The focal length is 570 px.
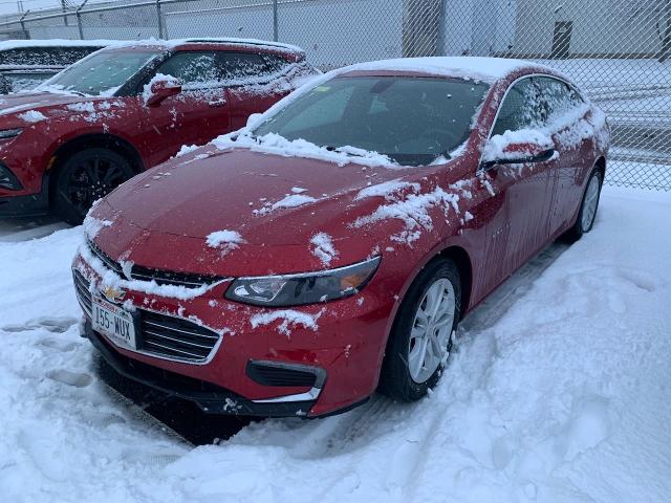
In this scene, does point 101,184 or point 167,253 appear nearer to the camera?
point 167,253

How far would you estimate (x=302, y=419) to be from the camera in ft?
7.72

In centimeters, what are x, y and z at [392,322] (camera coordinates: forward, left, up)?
(234, -23, -29)

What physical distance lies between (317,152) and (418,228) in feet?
3.14

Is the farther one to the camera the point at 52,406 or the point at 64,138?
the point at 64,138

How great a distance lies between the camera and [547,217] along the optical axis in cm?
380

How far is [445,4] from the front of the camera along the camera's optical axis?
305 inches

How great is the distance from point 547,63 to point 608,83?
19.0 ft

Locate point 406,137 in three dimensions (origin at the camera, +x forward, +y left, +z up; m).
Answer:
(3.15, -0.39, 0.63)

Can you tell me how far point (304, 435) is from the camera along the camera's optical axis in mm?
2471

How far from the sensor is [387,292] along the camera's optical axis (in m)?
2.27

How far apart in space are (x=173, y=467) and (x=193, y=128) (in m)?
4.00

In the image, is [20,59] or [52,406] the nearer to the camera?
[52,406]

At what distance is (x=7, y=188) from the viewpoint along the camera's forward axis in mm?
4613

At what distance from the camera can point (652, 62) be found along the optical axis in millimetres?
10234

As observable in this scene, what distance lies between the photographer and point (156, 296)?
7.27 ft

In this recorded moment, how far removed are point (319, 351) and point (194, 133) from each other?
157 inches

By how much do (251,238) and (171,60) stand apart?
412 centimetres

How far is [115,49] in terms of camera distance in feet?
20.2

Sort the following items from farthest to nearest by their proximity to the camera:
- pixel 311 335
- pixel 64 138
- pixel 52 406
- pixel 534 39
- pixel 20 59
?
pixel 534 39, pixel 20 59, pixel 64 138, pixel 52 406, pixel 311 335

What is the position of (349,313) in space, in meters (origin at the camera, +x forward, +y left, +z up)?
(2.17, -0.05, -0.24)

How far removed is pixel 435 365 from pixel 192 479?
4.02 feet

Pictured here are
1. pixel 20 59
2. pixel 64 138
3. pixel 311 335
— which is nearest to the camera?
pixel 311 335
